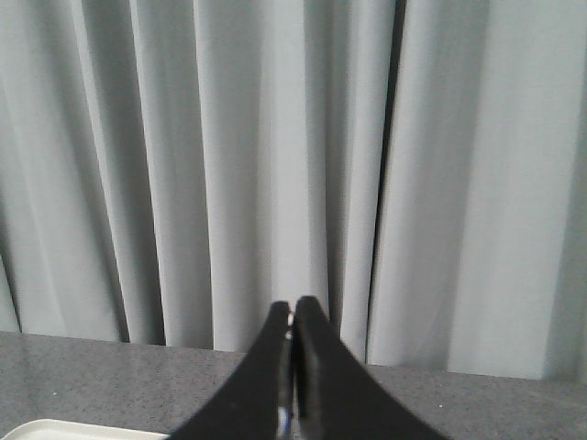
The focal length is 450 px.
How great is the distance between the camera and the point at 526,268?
0.601m

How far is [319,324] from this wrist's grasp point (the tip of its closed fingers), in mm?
22

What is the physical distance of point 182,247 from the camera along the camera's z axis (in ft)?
2.346

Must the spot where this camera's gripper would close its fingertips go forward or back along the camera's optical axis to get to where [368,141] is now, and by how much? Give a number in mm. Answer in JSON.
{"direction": "forward", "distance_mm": 476}

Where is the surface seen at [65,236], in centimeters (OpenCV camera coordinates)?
(-35.6, 4.2, 72.0)

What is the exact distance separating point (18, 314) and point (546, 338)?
0.839 metres

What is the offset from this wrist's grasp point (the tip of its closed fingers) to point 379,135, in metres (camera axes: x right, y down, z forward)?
(0.114, -0.130, 0.478)

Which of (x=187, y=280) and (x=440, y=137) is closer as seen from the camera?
(x=440, y=137)

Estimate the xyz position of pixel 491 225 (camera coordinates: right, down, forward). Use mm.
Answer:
(273, 23, 618)

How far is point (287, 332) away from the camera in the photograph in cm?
9.4

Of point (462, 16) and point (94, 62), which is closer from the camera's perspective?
point (462, 16)

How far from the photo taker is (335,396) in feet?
0.233

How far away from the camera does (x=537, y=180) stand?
57.2cm

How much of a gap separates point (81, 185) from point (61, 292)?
0.186 meters

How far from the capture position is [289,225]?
0.651 m

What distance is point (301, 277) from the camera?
65.7cm

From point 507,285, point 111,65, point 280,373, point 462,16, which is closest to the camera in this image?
point 280,373

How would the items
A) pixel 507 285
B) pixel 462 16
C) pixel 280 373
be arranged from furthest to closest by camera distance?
1. pixel 507 285
2. pixel 462 16
3. pixel 280 373

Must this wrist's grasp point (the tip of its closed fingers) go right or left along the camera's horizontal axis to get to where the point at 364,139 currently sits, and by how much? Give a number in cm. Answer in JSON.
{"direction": "right", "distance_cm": 9.4}

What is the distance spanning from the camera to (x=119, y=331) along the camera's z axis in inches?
30.16

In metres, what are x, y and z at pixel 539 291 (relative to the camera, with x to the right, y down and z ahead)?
(0.326, 0.108, 0.597)

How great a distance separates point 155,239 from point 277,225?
22.5 centimetres

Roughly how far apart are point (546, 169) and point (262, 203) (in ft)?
1.239

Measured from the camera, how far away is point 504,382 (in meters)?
0.613

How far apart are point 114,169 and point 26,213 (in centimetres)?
19.4

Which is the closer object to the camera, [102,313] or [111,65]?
[111,65]

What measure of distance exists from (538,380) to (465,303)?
0.132 metres
